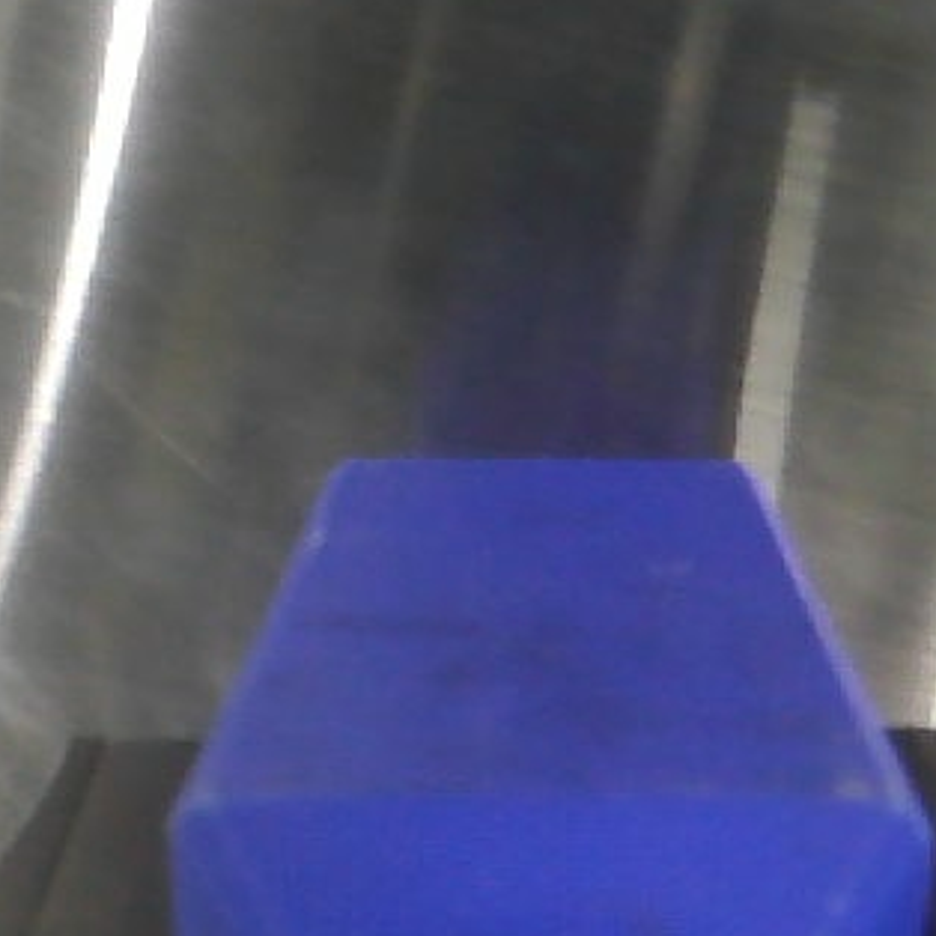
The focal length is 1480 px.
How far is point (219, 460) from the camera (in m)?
0.190
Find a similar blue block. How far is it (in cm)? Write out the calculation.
Position in the image: (552, 848)
Edges: (174, 830), (928, 830)
Apparent size = 928 - 174 = 754 px
Real size ~ 3.8 cm
Distance from the camera = focal length * real size / apparent size = 1480 * 3.8 / 754 = 7.5 cm
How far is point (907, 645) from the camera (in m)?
0.194
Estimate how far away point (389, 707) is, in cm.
8.9
